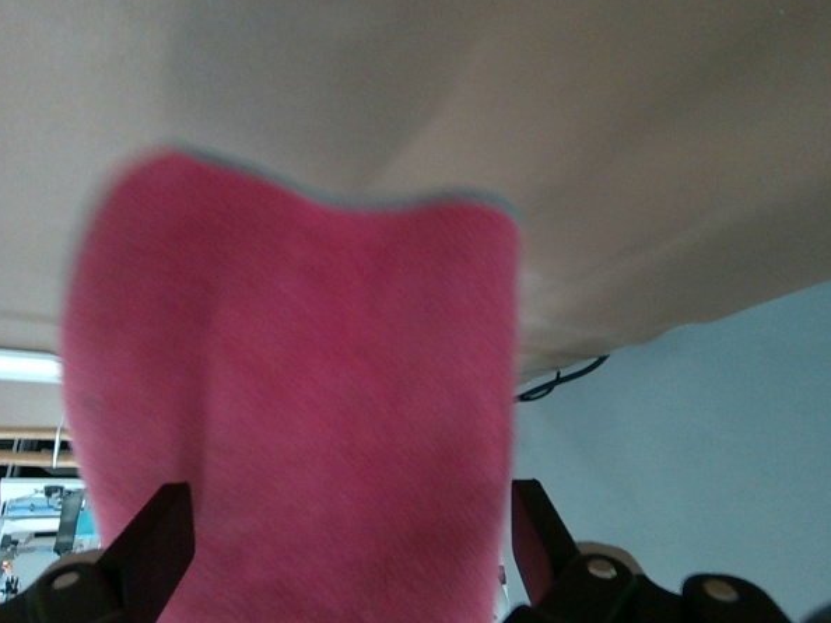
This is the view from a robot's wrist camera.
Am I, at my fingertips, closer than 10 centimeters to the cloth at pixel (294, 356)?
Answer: yes
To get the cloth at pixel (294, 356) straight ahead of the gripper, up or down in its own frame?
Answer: up
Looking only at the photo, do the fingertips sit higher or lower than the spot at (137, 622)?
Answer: higher
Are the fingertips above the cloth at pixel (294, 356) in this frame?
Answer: no
